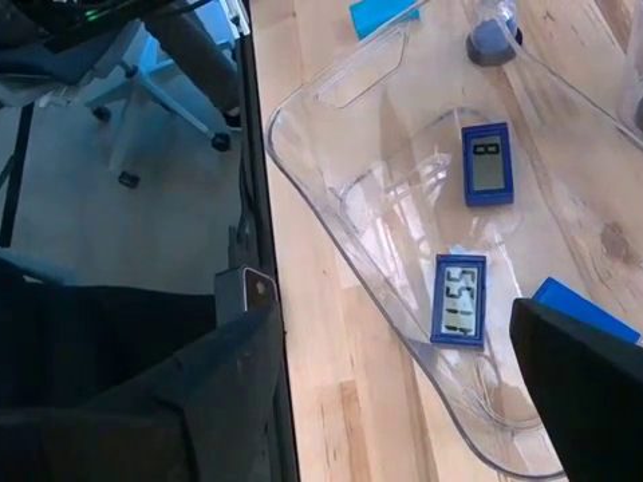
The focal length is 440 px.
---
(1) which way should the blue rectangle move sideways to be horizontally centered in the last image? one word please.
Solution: left
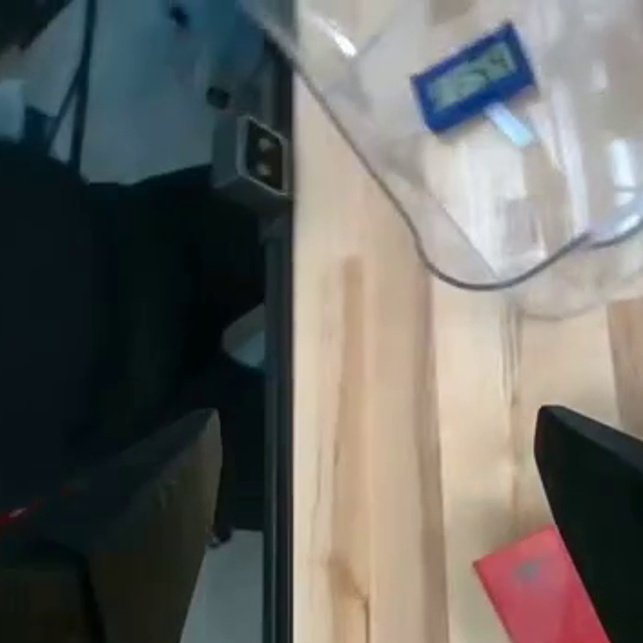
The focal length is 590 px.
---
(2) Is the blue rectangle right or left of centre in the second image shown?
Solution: right
